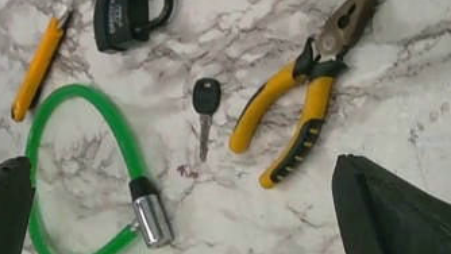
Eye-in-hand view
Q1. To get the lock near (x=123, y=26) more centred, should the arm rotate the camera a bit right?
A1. No.

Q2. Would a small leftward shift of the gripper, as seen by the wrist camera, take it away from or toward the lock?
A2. Toward.

